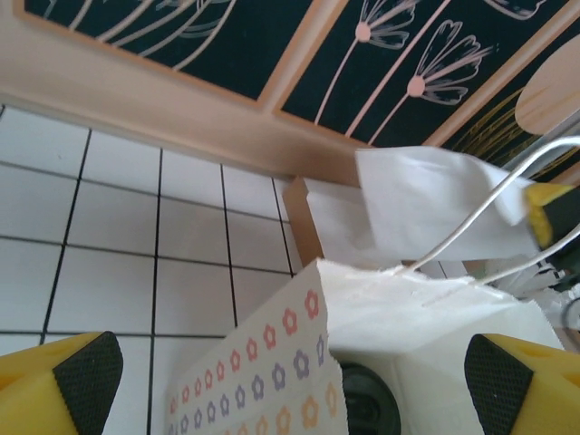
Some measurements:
I need the actual distance from the point at (x=419, y=367) to the point at (x=37, y=36), not the on-screen one. Report lengths in meters. Return JSON.
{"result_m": 0.586}
Say how much deeper the point at (x=419, y=367) sits than the point at (x=314, y=358). Report lengths in meters. Return JSON.
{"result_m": 0.185}
is the point at (x=230, y=261) nearer to camera compared to the takeout coffee at pixel (x=367, y=412)
Return JSON.
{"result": false}
Can you tell how far the point at (x=37, y=36) is from the camera, in meters? Return JSON.
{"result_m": 0.441}
Not the pixel distance, the real one: how far is the point at (x=230, y=261) from the takeout coffee at pixel (x=367, y=412), in meters? Return JSON.
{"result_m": 0.262}
Report the depth value at the point at (x=62, y=286). Report lengths in meters. Return JSON.
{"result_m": 0.368}
Check whether the distance from the camera to the point at (x=375, y=84) exceeds 0.8m. Return JSON.
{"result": false}
